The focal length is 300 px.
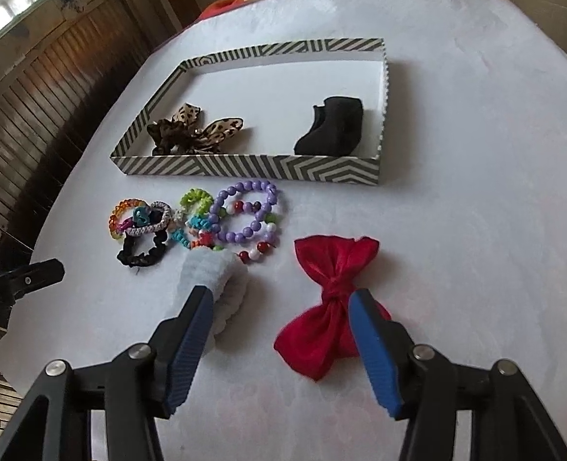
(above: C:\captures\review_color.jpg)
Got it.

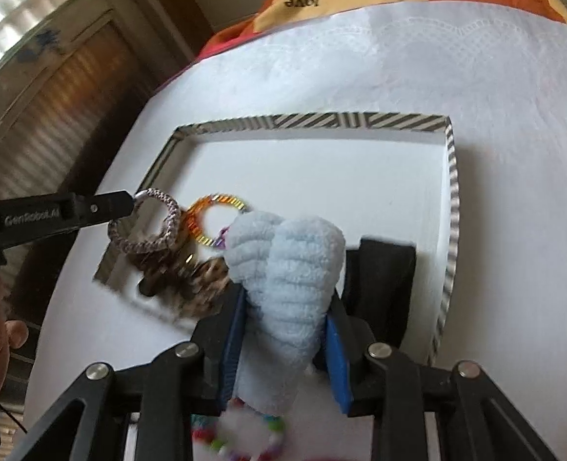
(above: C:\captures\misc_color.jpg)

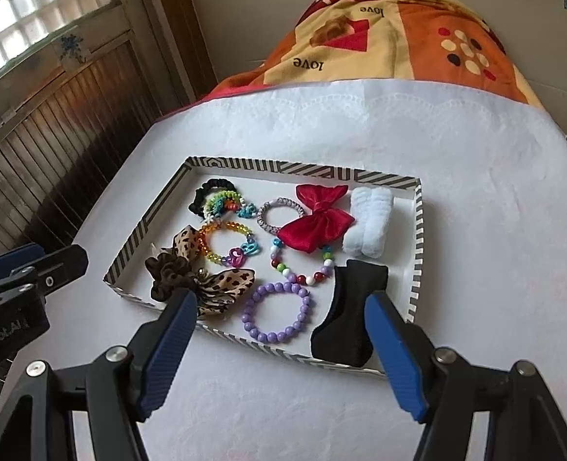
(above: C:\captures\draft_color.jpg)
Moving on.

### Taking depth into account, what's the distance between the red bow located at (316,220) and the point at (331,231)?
2.4 centimetres

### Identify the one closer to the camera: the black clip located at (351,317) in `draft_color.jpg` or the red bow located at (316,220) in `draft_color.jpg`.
the black clip

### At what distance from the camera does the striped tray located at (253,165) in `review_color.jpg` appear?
27.4 centimetres

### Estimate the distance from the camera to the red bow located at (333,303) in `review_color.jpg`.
20.0 centimetres

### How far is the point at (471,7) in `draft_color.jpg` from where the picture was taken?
44.3 centimetres

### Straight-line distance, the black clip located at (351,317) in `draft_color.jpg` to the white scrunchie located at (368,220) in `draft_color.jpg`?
10.8 centimetres

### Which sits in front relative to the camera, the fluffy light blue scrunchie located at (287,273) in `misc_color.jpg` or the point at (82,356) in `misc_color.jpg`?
the fluffy light blue scrunchie located at (287,273) in `misc_color.jpg`

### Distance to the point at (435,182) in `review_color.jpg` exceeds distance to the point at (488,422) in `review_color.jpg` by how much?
19.0 centimetres

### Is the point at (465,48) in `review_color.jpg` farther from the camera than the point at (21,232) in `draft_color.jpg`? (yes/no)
no

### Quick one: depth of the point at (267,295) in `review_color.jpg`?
23.2 centimetres

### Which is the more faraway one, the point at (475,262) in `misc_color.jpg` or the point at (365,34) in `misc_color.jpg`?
the point at (365,34) in `misc_color.jpg`

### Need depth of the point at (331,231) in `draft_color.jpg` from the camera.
31.4 centimetres

